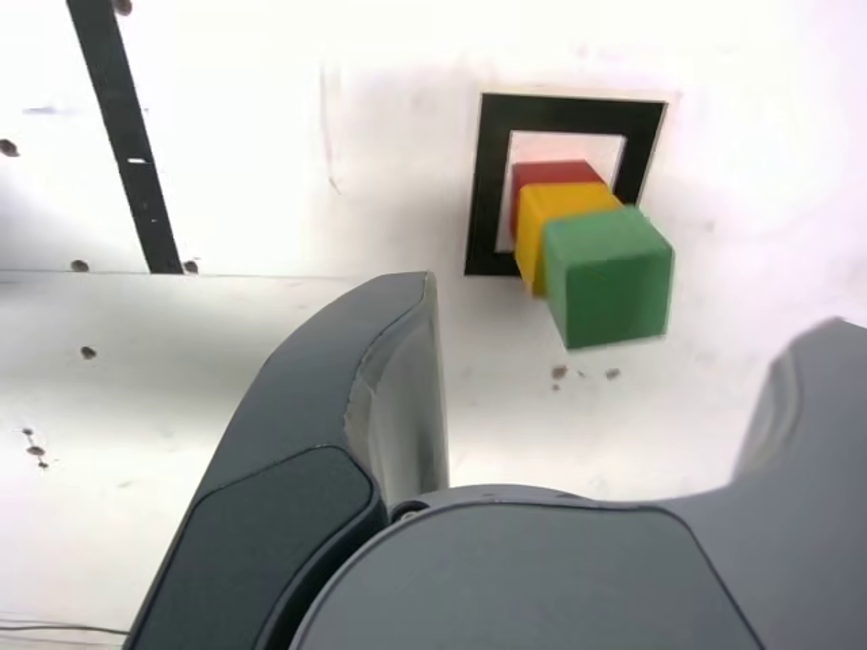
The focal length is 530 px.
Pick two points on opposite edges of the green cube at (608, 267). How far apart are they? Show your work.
Physical size ≈ 5.4 cm
Opposite edges: (599, 212), (621, 340)
Size in the image = √((621 - 599)² + (340 - 212)²) = 130 px
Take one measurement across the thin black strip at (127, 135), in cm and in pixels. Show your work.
Physical size ≈ 1.9 cm
Opposite edges: (110, 141), (145, 130)
Size in the image = √((145 - 110)² + (141 - 130)²) = 37 px
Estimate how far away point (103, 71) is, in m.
0.251
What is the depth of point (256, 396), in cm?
8.8
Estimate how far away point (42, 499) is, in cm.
43.0
